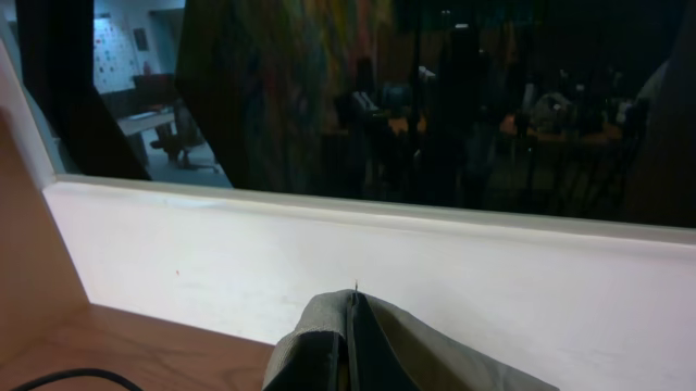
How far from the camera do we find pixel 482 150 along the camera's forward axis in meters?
0.565

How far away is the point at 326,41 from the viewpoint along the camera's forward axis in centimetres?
57.0

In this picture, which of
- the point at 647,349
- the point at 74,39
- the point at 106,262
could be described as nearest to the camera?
the point at 647,349

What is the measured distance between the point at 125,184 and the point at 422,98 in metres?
0.699

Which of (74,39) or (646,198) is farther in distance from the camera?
(74,39)

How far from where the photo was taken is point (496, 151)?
0.560 metres

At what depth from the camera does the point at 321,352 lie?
6.3 cm

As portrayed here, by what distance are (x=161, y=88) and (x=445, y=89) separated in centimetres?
54.7

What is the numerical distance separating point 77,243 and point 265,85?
0.704 meters

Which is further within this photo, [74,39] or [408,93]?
[74,39]

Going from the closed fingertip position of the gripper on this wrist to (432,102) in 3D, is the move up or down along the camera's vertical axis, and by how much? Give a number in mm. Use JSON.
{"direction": "up", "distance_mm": 179}

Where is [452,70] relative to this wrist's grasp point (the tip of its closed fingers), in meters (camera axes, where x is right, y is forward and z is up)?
(0.164, 0.436, 0.222)

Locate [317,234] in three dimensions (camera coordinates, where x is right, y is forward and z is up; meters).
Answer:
(-0.053, 0.676, -0.078)

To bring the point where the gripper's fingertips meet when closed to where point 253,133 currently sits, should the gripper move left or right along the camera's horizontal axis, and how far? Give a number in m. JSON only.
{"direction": "left", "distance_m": 0.174}

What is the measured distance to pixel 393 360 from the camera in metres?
0.061

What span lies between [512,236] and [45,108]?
103.9 cm

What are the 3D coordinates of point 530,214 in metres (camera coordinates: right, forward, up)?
(0.308, 0.583, -0.035)

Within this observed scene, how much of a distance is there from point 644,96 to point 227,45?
0.644m

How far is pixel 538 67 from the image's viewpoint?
1.629 ft

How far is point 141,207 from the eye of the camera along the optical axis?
31.04 inches

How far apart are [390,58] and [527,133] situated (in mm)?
240

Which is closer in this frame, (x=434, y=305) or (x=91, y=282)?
(x=434, y=305)

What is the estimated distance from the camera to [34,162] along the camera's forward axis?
33.02 inches

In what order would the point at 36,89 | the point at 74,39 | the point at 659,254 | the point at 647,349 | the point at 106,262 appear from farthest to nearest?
the point at 106,262, the point at 36,89, the point at 74,39, the point at 647,349, the point at 659,254

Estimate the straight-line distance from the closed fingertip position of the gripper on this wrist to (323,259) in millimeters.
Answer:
608

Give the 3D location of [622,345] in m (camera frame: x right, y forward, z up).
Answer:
(0.467, 0.586, -0.256)

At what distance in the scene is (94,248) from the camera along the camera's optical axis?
899 mm
